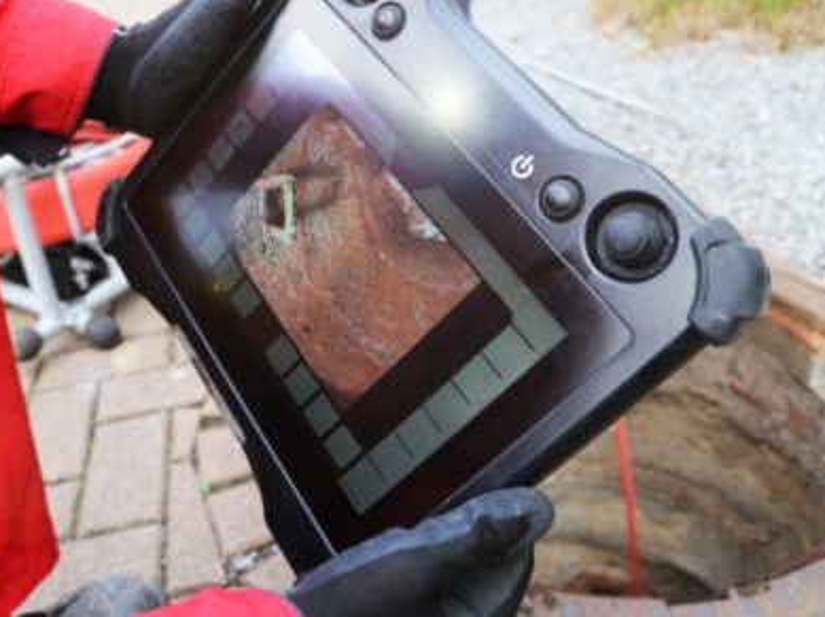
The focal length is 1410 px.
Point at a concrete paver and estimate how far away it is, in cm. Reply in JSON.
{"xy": [189, 535], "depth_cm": 176.8}
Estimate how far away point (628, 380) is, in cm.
102.9
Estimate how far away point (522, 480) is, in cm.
107.0
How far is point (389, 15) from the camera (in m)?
1.14
